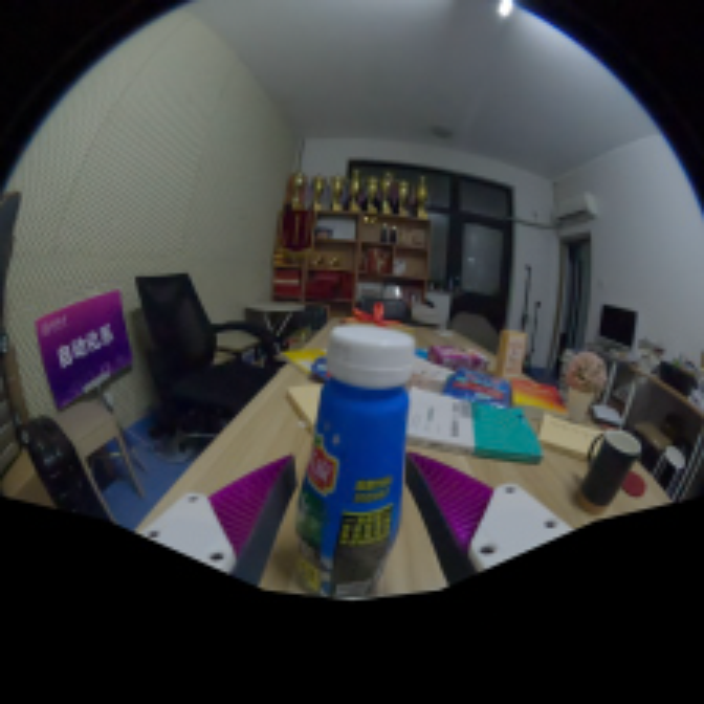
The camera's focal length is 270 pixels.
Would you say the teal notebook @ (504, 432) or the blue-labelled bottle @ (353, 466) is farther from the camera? The teal notebook.
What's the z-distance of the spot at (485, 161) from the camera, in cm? About 282.6 cm.
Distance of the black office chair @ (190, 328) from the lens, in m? About 1.299 m.
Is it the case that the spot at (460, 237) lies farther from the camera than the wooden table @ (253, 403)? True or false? True.
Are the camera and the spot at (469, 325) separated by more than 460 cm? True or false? False.
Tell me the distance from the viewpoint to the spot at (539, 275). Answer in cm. About 317.5 cm.
